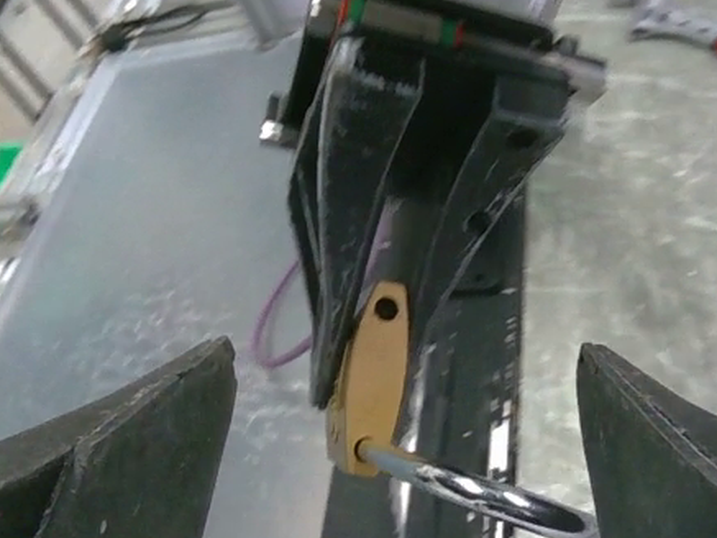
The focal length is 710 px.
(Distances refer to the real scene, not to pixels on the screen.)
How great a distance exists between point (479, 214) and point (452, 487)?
0.257 feet

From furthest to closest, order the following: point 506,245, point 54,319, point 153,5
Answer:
point 153,5, point 54,319, point 506,245

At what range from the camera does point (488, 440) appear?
0.458 m

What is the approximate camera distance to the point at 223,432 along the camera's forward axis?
0.474 feet

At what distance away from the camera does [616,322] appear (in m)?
0.474

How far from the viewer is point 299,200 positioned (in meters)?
0.247

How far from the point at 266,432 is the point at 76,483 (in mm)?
443

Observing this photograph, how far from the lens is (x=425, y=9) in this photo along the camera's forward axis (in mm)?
171

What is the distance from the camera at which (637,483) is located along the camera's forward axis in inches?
4.00

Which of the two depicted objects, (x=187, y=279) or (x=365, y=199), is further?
(x=187, y=279)

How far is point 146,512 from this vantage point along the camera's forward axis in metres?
0.108

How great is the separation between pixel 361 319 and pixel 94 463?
0.127 meters

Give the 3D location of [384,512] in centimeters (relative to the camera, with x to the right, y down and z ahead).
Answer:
(1.7, 15.5, 45.2)

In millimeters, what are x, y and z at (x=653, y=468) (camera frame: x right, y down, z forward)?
(40, 27, 93)

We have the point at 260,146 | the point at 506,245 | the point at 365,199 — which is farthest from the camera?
the point at 260,146

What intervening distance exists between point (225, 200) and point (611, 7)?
0.413 m

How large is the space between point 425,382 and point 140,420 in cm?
40.4

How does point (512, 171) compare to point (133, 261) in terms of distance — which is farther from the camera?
point (133, 261)

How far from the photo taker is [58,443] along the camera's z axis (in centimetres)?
9.4

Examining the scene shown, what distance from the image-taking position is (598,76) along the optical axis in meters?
0.187

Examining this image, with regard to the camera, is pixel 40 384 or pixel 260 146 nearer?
pixel 40 384

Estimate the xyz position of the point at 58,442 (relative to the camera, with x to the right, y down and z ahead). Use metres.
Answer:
(-0.038, 0.022, 0.095)

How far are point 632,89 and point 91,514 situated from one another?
0.600m
